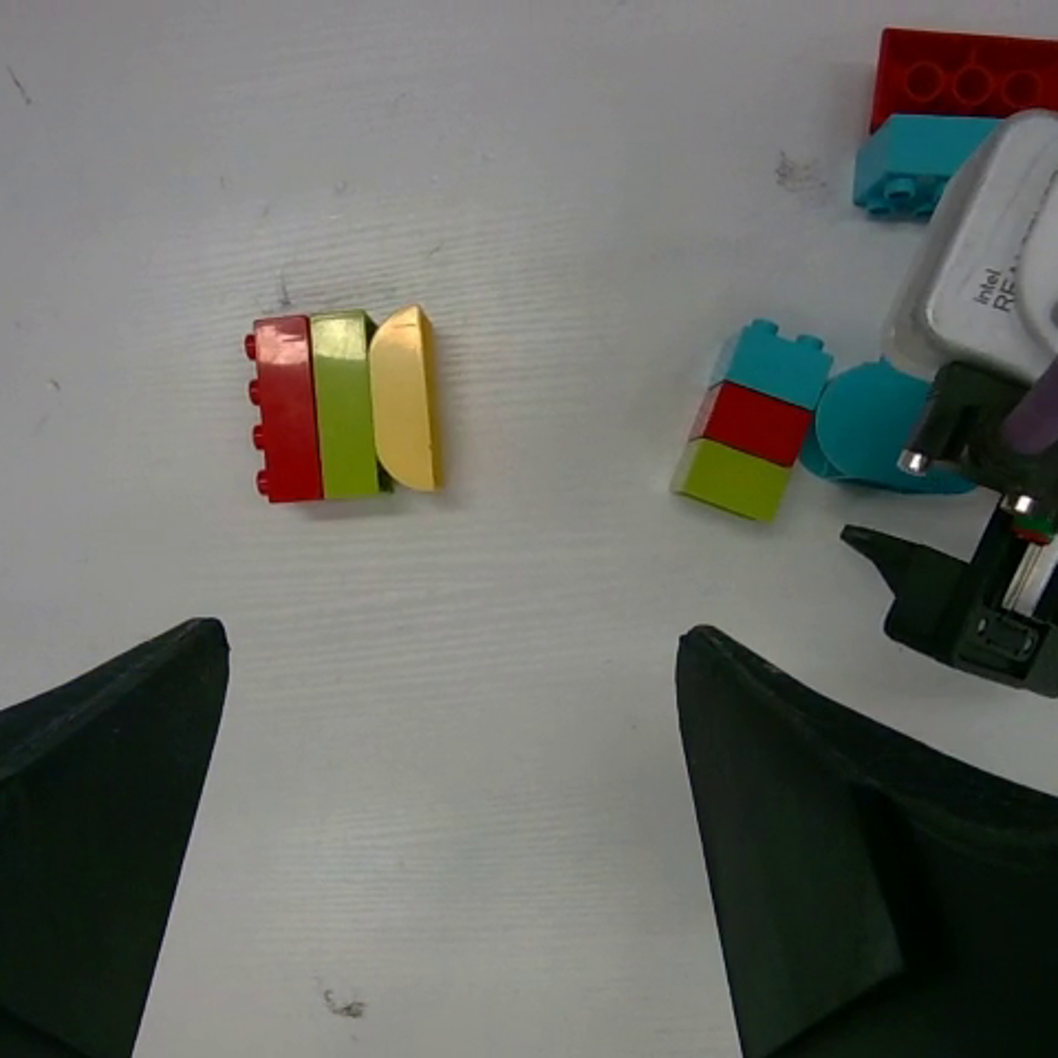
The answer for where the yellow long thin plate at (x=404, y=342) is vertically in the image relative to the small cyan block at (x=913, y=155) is down.
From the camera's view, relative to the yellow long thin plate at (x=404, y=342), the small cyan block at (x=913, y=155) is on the right.
